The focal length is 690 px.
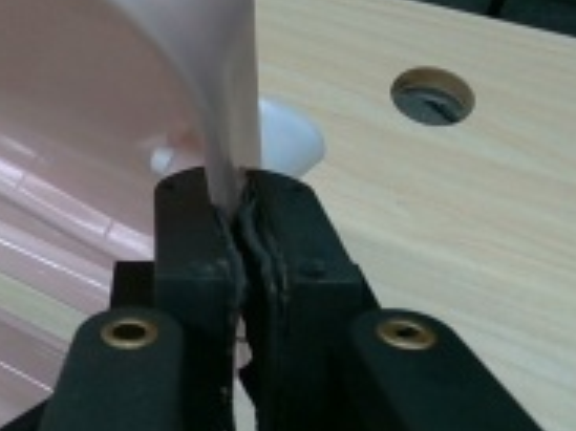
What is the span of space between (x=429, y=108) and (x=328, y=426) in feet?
1.223

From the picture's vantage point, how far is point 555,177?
40.8cm

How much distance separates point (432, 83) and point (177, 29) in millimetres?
398

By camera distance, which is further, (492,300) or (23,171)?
(492,300)

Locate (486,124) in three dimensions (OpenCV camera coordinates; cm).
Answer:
(11.4, -5.5, 42.7)

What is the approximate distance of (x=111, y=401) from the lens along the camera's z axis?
61 millimetres

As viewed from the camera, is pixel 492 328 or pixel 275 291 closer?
pixel 275 291

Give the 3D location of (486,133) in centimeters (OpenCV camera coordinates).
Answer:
(11.3, -4.9, 42.3)

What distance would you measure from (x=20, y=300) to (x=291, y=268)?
30.2 centimetres

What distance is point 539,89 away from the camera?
17.49 inches

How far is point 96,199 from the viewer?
183 millimetres

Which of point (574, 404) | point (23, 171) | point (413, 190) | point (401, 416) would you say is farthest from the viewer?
point (413, 190)

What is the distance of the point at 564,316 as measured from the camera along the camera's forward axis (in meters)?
0.362

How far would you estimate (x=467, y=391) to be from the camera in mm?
66

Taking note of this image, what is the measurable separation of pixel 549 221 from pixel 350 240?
0.105 meters

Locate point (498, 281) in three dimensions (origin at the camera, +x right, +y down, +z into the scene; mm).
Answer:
(104, 33, 370)

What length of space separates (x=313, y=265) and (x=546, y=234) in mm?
333

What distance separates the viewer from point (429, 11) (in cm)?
48.1

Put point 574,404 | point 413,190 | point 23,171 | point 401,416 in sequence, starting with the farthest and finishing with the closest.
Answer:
point 413,190, point 574,404, point 23,171, point 401,416

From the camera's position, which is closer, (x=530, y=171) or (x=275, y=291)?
(x=275, y=291)

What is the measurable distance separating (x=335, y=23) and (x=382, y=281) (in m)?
0.196

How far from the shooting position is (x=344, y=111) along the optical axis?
0.427 m

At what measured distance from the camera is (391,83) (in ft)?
1.450
